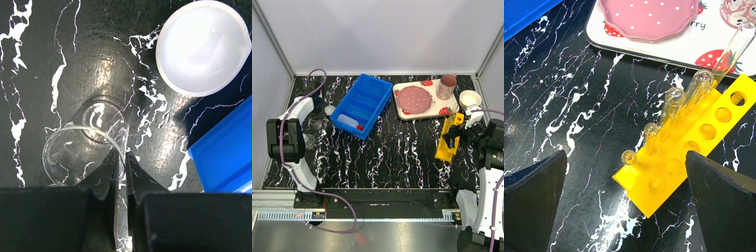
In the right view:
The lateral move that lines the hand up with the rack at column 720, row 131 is 120 mm to the right.
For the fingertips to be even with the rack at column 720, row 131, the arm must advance 83 mm.
